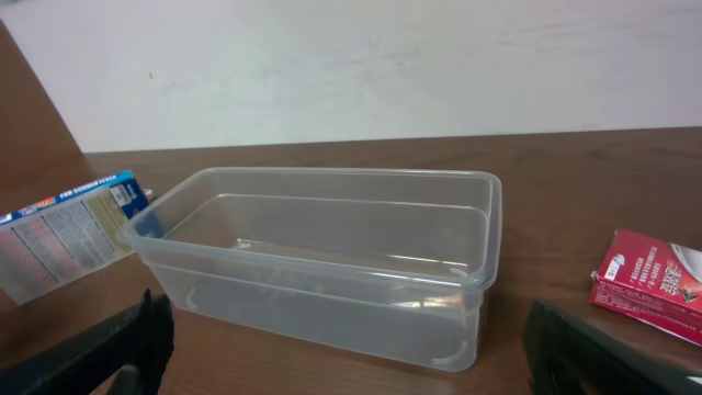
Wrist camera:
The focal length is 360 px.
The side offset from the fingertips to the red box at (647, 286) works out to 0.21 m right.
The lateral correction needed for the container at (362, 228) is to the right.
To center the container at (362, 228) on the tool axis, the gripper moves 0.01 m right and 0.11 m down.
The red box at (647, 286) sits 0.25 m from the camera.
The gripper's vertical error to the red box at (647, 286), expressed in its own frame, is 0.09 m down.
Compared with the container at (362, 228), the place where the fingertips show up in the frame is lower.
